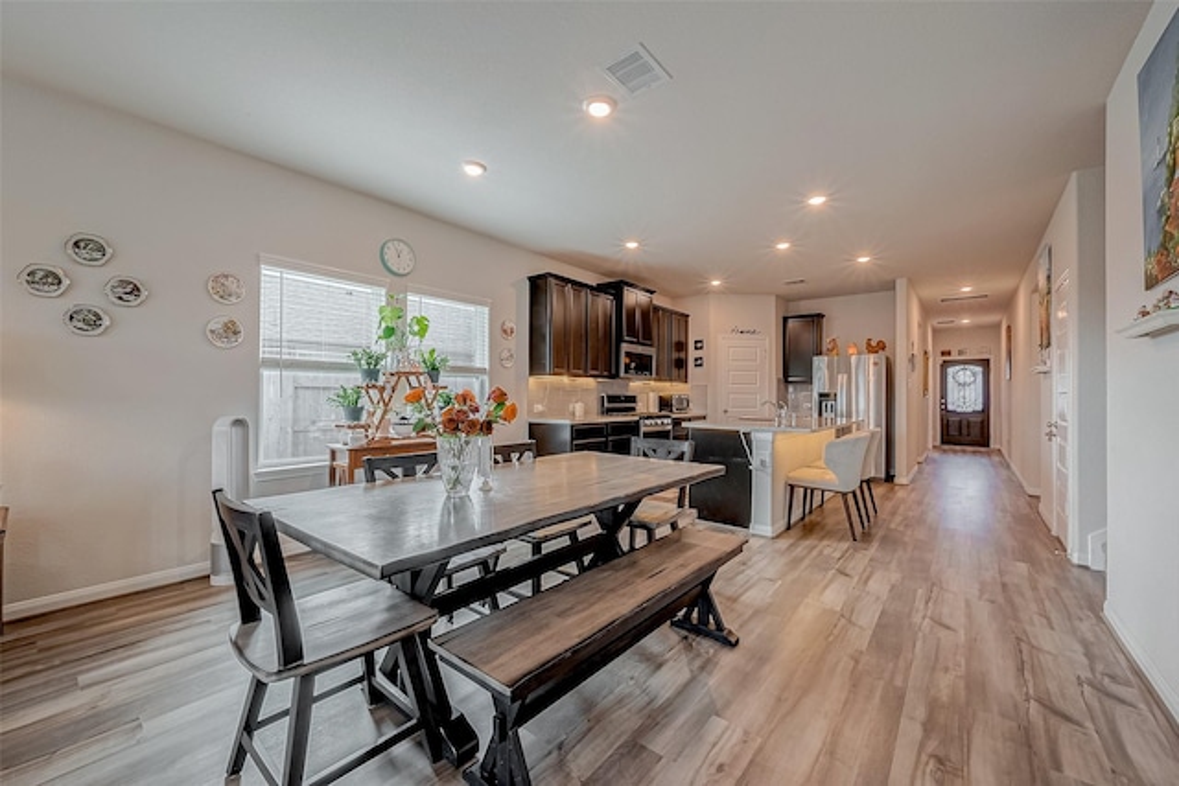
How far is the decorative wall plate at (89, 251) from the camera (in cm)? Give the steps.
Endpoints: (64, 246), (113, 253)
Physical span ≈ 28.3 cm
Span in pixels = √((113 − 64)² + (253 − 246)²) = 49 px
Focal length ≈ 470 px
Depth = focal length × physical span / span in pixels = 470 × 28.3 / 49 = 271.4 cm
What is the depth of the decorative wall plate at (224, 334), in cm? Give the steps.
Endpoints: (204, 332), (244, 332)
Physical span ≈ 26.4 cm
Span in pixels = 244 − 204 = 40 px
Depth = focal length × physical span / span in pixels = 470 × 26.4 / 40 = 310.2 cm
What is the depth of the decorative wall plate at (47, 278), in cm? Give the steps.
Endpoints: (17, 276), (70, 285)
Physical span ≈ 28.7 cm
Span in pixels = √((70 − 17)² + (285 − 276)²) = 54 px
Depth = focal length × physical span / span in pixels = 470 × 28.7 / 54 = 249.8 cm
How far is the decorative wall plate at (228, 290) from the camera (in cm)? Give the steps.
Endpoints: (207, 288), (245, 288)
Physical span ≈ 25.5 cm
Span in pixels = 245 − 207 = 38 px
Depth = focal length × physical span / span in pixels = 470 × 25.5 / 38 = 315.4 cm
